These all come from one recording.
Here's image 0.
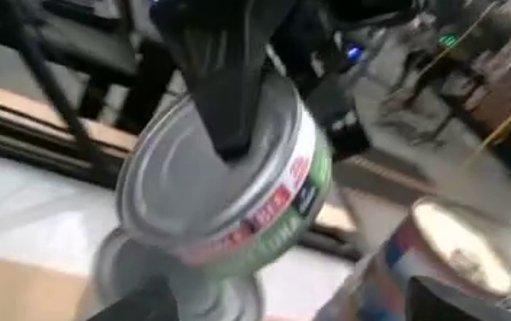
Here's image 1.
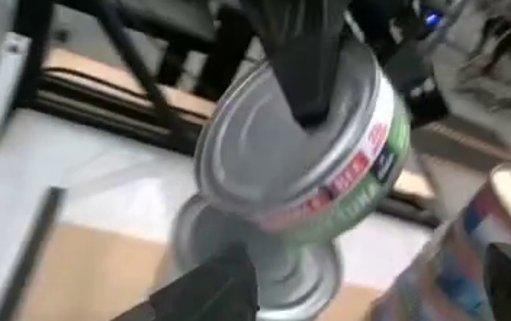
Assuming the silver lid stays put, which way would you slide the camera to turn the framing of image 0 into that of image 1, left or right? left
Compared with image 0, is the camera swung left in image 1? yes
